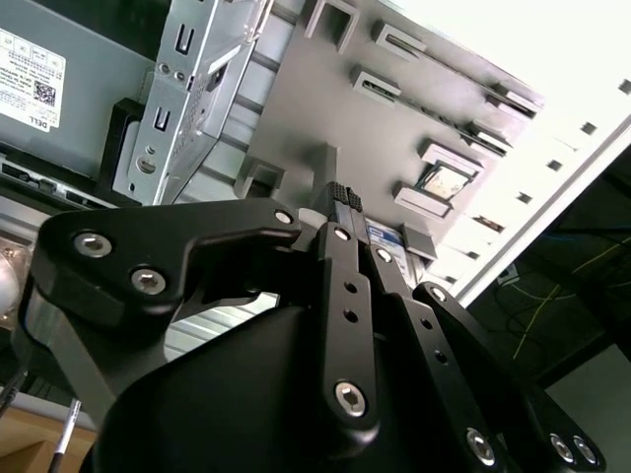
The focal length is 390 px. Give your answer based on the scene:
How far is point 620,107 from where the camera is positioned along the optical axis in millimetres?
333

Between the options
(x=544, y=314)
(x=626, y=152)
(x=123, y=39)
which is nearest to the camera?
(x=123, y=39)

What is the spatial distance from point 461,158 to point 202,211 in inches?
11.84

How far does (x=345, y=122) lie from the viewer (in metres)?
0.34

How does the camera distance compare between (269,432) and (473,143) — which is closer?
(269,432)

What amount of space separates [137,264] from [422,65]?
0.31 m

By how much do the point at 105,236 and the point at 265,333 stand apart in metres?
0.04

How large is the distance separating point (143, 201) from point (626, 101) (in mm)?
391

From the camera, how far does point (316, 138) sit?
1.160 feet

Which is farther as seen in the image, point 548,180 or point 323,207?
point 548,180

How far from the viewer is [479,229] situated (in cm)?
40.7

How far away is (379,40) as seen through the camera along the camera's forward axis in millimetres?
286

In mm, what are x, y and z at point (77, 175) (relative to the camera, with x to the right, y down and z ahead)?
(-130, -32, 212)

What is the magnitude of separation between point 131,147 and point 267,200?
10.8cm

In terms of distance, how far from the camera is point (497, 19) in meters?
0.30

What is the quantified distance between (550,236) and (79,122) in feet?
4.36

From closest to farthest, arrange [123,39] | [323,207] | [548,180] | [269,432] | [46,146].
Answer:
[269,432] → [323,207] → [123,39] → [46,146] → [548,180]

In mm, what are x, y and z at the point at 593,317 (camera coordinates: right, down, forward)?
(1101, 329, 1524)

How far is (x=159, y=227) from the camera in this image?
0.09 m

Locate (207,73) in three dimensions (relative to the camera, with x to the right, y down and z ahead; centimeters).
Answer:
(-5.2, -7.8, 18.8)

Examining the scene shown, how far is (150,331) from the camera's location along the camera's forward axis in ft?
0.23

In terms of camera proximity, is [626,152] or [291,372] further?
[626,152]

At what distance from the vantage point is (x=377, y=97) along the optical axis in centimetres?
30.9
